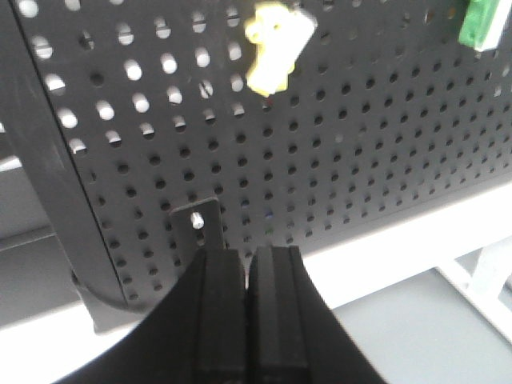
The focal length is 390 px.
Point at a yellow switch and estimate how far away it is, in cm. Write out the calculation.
Location: (275, 47)
Edge pixels: (245, 34), (296, 59)
Apparent size = √((296 − 245)² + (59 − 34)²) = 57 px
True size ≈ 2.6 cm
Depth = focal length × true size / apparent size = 390 × 2.6 / 57 = 17.8 cm
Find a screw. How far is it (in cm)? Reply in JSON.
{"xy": [197, 222], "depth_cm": 22.9}
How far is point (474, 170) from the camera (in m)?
0.314
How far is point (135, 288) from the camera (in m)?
0.246
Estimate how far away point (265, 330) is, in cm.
7.7
